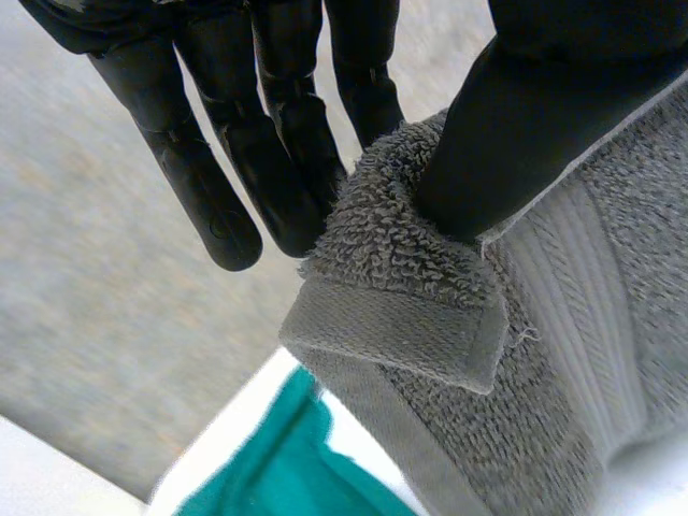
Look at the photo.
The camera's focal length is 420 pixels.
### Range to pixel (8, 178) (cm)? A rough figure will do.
The depth is 56 cm.

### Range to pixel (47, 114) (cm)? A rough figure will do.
The depth is 57 cm.

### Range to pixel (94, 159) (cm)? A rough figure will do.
The depth is 59 cm.

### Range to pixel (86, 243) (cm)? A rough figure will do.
The depth is 60 cm.

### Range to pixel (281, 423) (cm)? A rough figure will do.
The depth is 43 cm.

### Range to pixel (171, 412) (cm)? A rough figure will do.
The depth is 67 cm.

